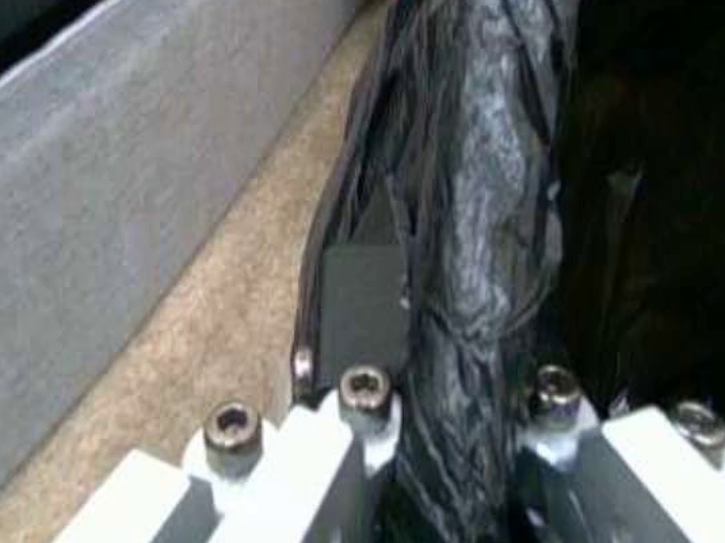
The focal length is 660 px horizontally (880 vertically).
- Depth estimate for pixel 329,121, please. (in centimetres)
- 69.4 cm.
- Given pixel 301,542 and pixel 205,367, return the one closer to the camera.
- Pixel 301,542.
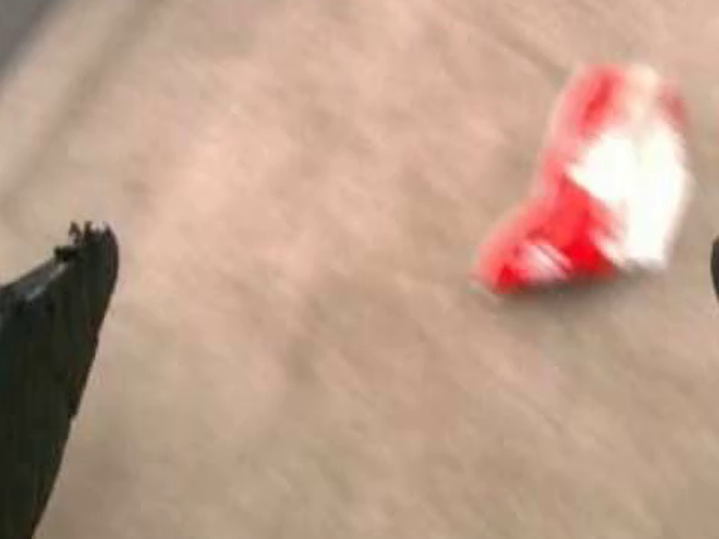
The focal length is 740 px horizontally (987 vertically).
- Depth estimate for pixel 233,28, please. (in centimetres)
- 74.9 cm.
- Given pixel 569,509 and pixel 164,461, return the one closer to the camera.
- Pixel 569,509.
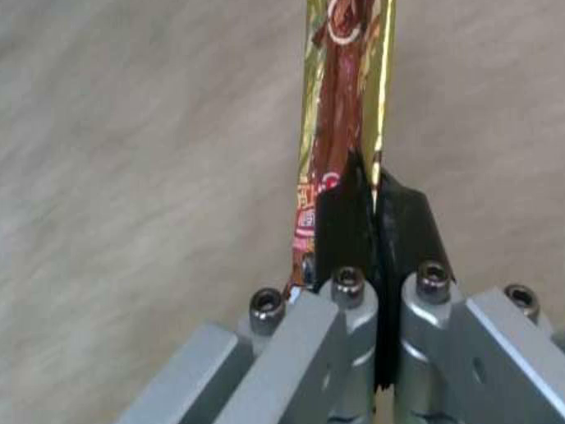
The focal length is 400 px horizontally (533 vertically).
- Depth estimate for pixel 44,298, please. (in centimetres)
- 23.6 cm.
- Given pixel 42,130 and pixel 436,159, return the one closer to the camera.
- Pixel 436,159.
